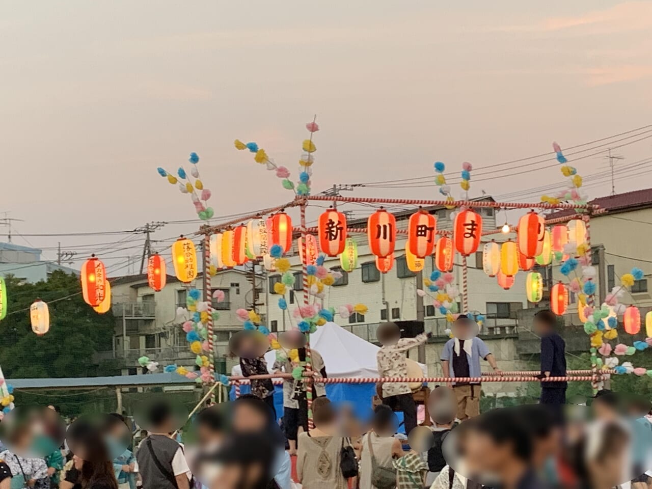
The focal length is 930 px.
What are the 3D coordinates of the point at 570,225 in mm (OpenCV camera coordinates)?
(3920, -307, 14906)

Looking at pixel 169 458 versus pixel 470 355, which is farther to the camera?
pixel 470 355

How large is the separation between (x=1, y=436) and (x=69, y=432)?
122 cm

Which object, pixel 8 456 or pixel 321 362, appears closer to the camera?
pixel 8 456

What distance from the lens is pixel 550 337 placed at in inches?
510

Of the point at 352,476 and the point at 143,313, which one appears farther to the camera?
the point at 143,313

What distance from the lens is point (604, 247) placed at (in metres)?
33.1

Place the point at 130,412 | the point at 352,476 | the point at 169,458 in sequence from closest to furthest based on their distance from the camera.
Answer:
the point at 169,458, the point at 352,476, the point at 130,412

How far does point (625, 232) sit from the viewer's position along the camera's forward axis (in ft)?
111

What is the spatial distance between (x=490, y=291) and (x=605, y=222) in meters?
5.26

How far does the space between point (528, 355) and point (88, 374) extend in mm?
18514

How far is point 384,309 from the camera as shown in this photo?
3659 centimetres

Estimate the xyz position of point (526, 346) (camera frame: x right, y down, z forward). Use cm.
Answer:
(657, 334, 3036)

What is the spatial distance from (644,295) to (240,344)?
22.9m

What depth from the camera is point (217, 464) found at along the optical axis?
10.3 ft

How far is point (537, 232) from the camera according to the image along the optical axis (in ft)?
49.7

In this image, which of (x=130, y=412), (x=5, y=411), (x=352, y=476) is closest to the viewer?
(x=352, y=476)

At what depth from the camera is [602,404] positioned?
4348 millimetres

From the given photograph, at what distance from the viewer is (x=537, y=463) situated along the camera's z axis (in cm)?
267

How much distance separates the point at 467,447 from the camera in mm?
2918

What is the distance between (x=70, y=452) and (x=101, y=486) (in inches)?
121

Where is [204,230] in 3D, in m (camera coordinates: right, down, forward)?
(-1.93, -0.22, 14.74)

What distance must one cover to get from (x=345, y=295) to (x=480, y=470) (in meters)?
35.4
